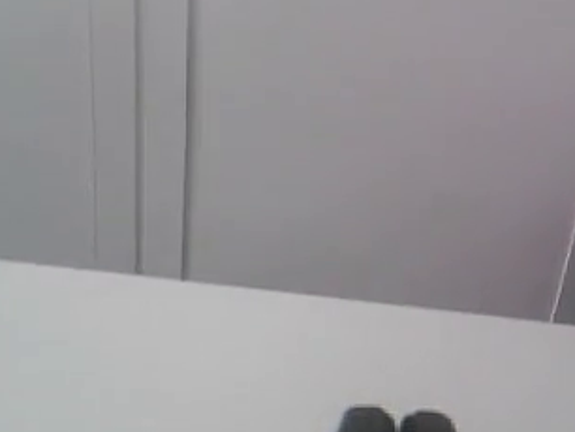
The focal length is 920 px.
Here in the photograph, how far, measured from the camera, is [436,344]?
2.544 feet

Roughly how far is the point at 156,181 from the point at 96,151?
66 millimetres

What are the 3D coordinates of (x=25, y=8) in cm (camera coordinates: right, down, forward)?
(-24.4, -19.6, 92.0)

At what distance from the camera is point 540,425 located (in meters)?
0.69

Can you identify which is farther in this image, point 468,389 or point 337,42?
point 337,42

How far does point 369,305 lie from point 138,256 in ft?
1.02

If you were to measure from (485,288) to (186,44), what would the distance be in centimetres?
39.3

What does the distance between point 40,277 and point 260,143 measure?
0.24m

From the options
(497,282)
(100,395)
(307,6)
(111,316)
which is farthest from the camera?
(497,282)

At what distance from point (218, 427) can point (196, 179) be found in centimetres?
35.3

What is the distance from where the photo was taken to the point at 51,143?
0.98 metres

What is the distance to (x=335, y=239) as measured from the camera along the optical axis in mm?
973

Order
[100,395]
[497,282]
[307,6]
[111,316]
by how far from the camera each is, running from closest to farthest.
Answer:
1. [100,395]
2. [111,316]
3. [307,6]
4. [497,282]

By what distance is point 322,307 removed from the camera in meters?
0.82

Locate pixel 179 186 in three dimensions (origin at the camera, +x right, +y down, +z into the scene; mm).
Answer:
(-110, -30, 978)

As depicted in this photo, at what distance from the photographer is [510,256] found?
0.95 meters

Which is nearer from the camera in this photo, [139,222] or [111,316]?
[111,316]

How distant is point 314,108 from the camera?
91.4cm

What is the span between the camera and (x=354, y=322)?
798mm

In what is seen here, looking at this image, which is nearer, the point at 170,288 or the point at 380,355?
the point at 380,355

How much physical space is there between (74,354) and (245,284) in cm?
29.2

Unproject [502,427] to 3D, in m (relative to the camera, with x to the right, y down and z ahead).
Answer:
(0.162, 0.160, 0.687)

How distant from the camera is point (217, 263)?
1.01 m
